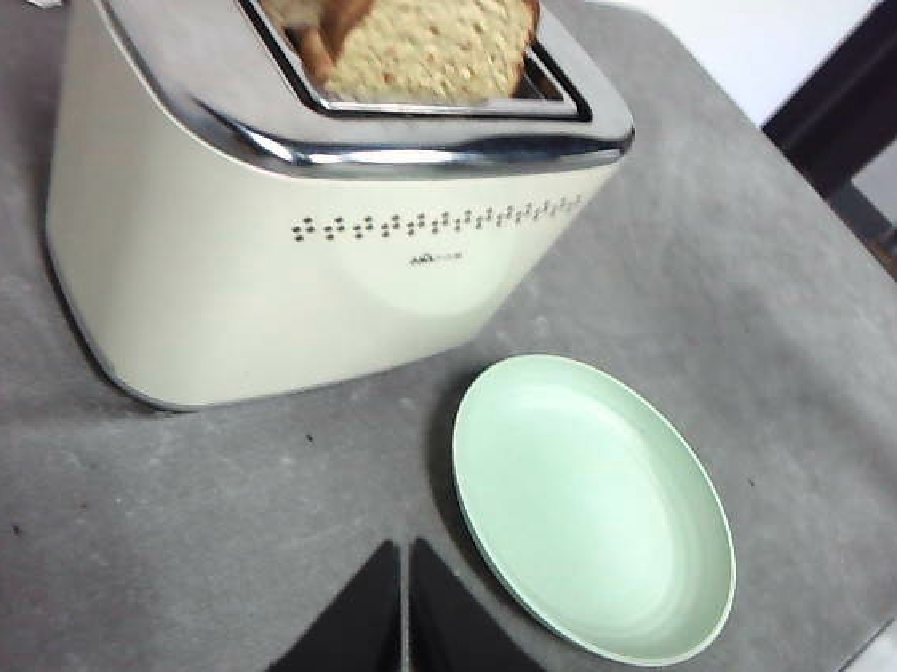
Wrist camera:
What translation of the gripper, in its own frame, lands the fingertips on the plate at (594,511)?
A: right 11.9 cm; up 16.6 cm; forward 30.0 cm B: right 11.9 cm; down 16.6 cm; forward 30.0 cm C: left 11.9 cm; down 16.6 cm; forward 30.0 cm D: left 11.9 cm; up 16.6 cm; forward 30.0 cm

B: right 11.9 cm; down 16.6 cm; forward 30.0 cm

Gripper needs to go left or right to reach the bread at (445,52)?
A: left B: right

B: right

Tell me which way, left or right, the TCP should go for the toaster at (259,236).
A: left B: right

A: left

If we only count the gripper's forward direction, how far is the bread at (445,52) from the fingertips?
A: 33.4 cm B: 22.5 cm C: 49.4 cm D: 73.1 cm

B: 22.5 cm

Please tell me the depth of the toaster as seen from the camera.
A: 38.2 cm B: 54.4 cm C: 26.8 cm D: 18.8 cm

C: 26.8 cm

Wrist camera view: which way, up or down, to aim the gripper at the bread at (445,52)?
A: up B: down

A: up

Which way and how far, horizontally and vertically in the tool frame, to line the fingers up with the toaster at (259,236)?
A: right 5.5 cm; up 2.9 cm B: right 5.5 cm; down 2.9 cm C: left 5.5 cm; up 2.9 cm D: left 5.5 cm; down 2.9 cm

C: left 5.5 cm; up 2.9 cm

